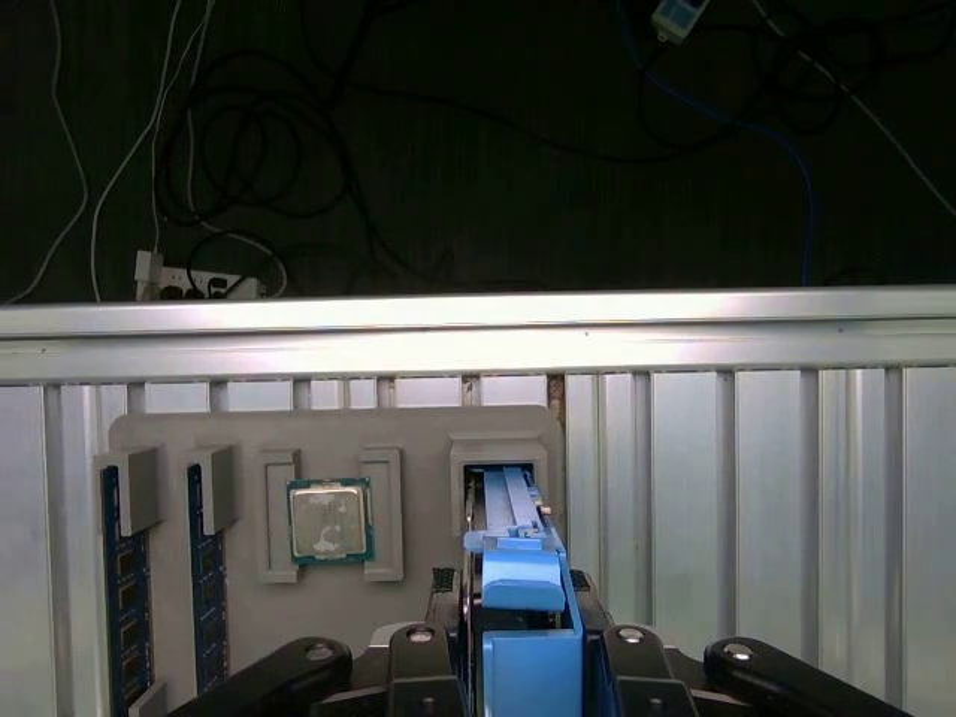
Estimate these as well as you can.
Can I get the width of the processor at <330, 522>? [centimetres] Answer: 3.6 centimetres
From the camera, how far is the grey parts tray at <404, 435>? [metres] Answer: 0.270 metres
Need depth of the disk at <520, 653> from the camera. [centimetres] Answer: 11.3 centimetres
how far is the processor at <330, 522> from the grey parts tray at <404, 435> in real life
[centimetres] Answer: 4.9 centimetres
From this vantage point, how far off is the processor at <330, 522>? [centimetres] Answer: 25.8 centimetres
